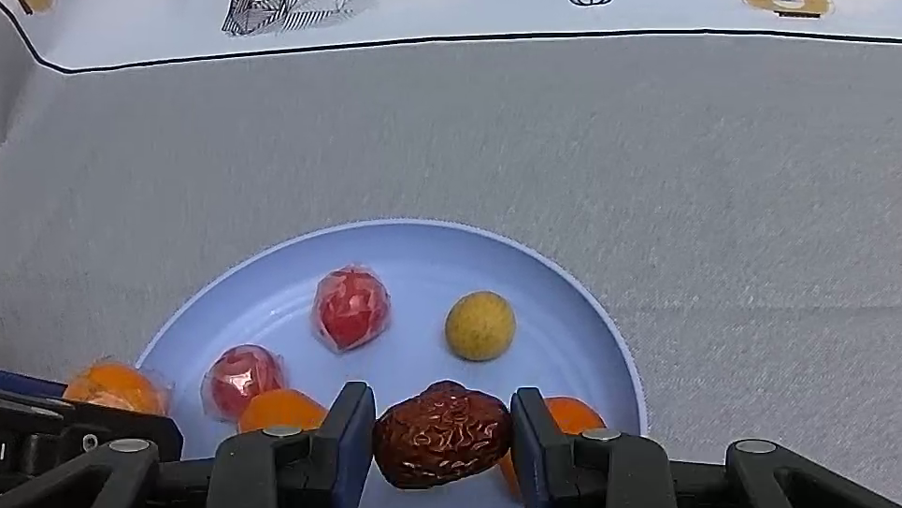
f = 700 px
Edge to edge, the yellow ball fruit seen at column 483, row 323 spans 2.7 centimeters.
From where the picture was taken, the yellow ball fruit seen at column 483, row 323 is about 26.0 centimeters away.
